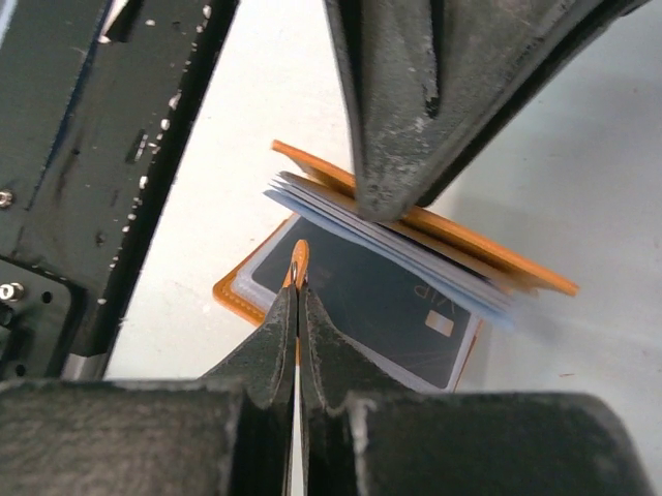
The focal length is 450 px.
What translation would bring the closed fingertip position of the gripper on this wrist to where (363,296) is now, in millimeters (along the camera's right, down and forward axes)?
(23, 0, 13)

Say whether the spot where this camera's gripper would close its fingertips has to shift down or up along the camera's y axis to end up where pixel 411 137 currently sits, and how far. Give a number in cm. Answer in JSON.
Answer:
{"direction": "up", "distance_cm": 4.6}

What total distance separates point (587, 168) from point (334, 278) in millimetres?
134

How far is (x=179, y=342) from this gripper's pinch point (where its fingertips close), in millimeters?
104

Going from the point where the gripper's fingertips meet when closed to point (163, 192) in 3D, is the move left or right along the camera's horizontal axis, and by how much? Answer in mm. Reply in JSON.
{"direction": "left", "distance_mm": 79}

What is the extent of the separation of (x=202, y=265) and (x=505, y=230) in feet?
0.487

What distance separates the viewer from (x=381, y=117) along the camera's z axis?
4.87 inches

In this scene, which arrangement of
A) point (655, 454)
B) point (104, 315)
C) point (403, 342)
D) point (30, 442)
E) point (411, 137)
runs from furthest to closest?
point (104, 315) → point (655, 454) → point (403, 342) → point (411, 137) → point (30, 442)

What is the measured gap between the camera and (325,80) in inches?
9.04

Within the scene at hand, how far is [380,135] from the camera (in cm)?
12.5

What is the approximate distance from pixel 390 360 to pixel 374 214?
0.052 metres

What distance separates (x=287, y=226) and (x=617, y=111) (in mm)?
162

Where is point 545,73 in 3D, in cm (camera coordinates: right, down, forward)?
(5.7, -4.7, 12.2)

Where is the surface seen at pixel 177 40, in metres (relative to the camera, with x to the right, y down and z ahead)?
(-0.085, -0.114, 0.239)

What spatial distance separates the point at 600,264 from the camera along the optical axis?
0.206 meters

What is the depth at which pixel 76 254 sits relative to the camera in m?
0.232

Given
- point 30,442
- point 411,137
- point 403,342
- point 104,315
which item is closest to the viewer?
point 30,442

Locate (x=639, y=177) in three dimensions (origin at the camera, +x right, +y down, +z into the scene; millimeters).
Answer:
(138, -32, 208)

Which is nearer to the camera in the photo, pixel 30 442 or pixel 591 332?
pixel 30 442

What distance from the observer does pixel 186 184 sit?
0.232 metres

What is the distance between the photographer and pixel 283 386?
0.238ft

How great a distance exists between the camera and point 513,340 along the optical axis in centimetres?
20.6

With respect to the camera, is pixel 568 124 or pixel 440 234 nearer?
pixel 440 234

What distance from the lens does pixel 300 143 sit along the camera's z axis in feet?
0.746

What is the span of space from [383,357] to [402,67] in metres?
0.092

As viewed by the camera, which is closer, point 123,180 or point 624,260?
point 624,260

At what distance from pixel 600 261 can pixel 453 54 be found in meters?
0.142
